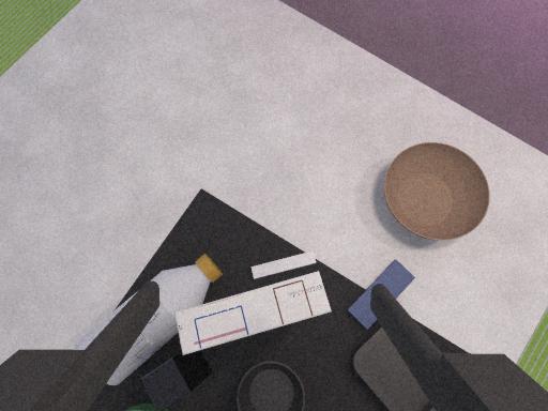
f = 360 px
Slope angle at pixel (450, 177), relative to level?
approx. 44 degrees
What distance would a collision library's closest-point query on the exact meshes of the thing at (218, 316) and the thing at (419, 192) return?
approx. 122 mm
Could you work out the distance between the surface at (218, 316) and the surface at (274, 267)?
approx. 201 mm
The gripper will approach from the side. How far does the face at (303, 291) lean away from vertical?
approx. 90 degrees
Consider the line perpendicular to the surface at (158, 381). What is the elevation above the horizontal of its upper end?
approx. 90 degrees
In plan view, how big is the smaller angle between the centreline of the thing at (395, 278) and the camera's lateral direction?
approx. 44 degrees
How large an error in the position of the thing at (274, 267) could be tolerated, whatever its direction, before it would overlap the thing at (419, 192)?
approx. 97 mm
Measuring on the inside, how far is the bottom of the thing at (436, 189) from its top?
approx. 36 mm
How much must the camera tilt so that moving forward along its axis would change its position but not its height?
approx. 74 degrees
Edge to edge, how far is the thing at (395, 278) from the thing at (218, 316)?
approx. 40 mm
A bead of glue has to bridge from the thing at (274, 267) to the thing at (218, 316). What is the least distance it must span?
approx. 24 mm
